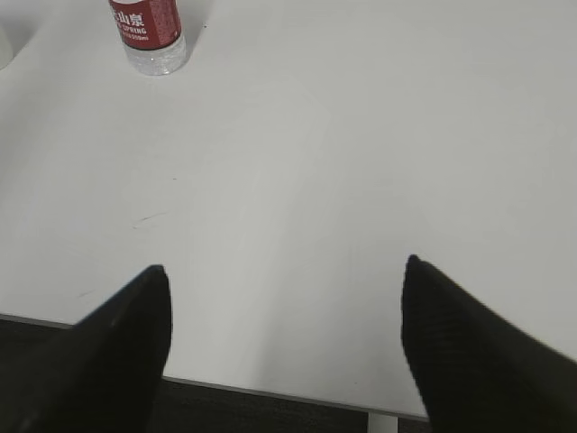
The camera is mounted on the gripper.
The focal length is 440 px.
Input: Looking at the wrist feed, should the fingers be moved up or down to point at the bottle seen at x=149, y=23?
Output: up
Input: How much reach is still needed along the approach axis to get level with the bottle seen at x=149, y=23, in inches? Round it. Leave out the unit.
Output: 14
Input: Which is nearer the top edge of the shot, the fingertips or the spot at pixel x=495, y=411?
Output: the fingertips
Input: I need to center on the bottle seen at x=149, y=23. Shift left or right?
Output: left
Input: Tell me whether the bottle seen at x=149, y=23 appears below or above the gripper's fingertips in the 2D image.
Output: above
